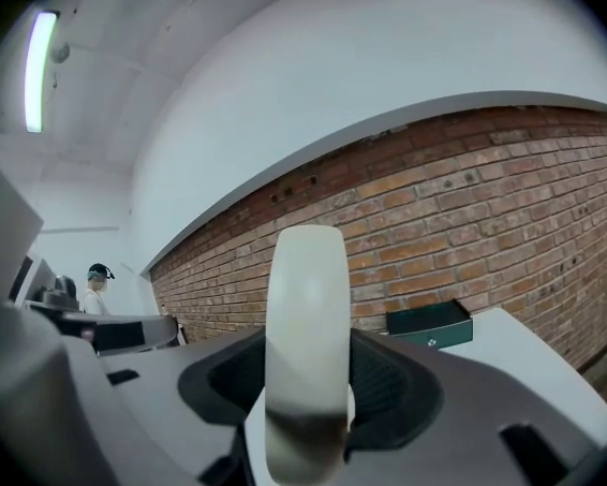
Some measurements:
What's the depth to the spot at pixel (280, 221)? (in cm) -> 70.5 centimeters
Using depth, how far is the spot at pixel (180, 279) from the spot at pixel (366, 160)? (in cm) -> 160.7 centimeters
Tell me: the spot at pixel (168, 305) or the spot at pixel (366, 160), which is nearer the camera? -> The spot at pixel (366, 160)
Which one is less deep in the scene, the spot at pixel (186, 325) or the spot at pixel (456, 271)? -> The spot at pixel (456, 271)
